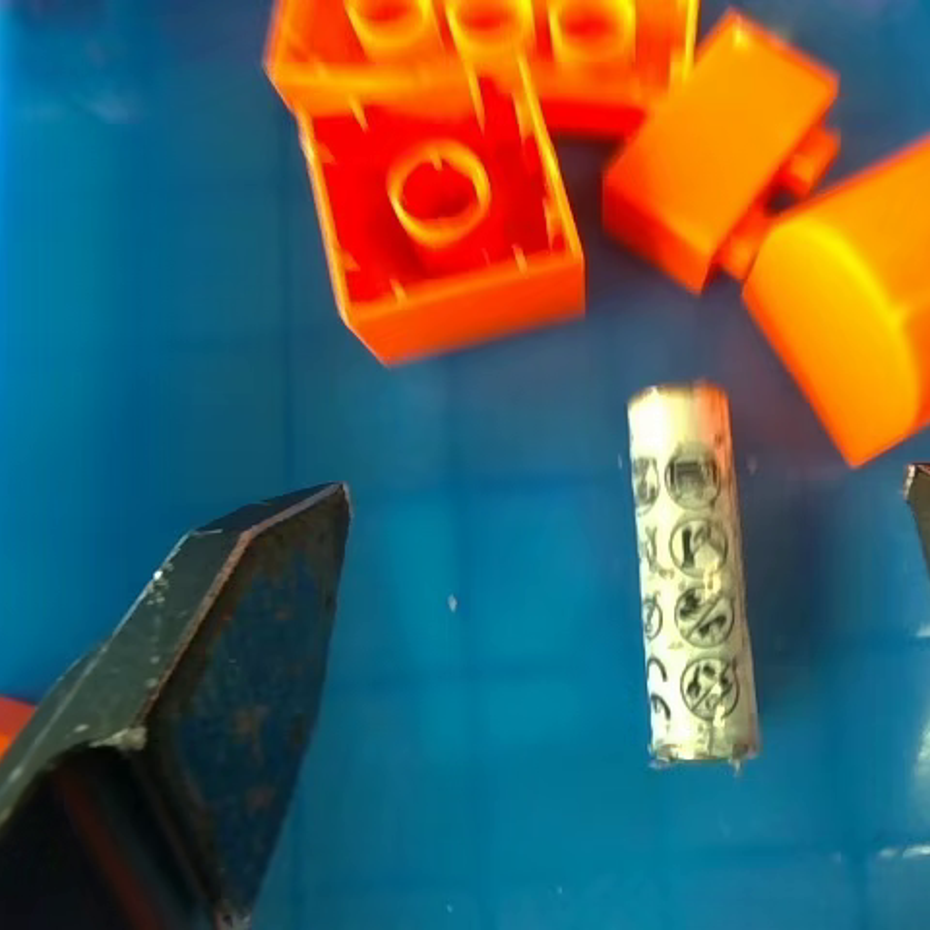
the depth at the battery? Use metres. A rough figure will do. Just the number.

0.10

